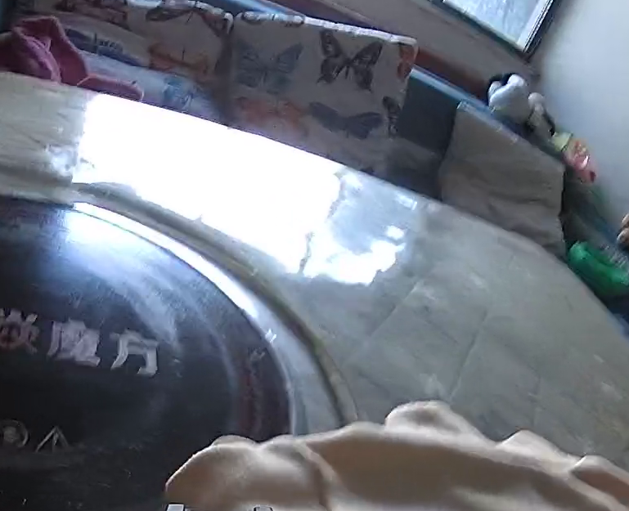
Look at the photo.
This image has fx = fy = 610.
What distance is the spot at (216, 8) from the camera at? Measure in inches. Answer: 66.4 inches
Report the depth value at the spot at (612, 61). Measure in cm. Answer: 264.4 centimeters
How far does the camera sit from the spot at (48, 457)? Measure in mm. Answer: 169 millimeters
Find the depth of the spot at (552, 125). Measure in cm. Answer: 247.9 centimeters
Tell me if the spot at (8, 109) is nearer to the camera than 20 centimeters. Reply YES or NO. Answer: NO
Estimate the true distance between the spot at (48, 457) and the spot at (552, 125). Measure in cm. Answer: 265.3 centimeters
